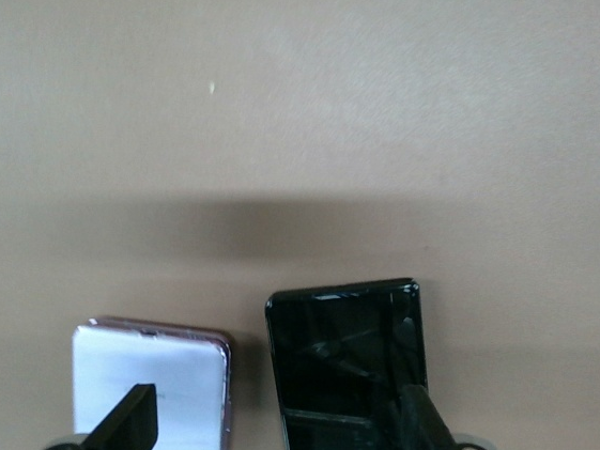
Pixel (188, 443) is how far from pixel (209, 195) in inches? Number only.
4.7
Estimate the camera's range to pixel (455, 79). In inches, please. Number only.
6.9
Length of the straight line joining pixel (357, 280) and pixel (599, 203) in inches? Number only.
4.4
Tell me how far it is between pixel (455, 79) and pixel (517, 337). In inches, please. Number only.
4.8
i need the depth for pixel (357, 280)
In inches, please. Number only.
7.7
